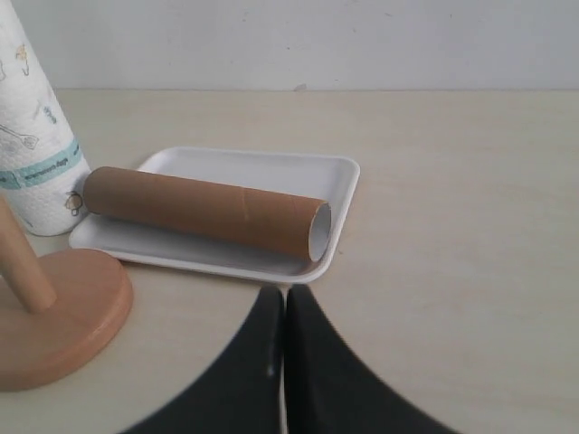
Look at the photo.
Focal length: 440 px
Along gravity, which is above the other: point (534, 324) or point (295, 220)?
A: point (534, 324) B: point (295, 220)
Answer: B
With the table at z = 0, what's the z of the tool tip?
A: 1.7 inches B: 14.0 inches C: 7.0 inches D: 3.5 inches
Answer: C
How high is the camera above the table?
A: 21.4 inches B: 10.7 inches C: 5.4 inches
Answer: B
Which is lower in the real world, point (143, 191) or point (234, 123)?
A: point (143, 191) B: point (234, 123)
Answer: B
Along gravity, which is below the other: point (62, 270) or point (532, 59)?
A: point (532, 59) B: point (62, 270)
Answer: B
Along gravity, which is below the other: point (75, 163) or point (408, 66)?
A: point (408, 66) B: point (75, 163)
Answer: A
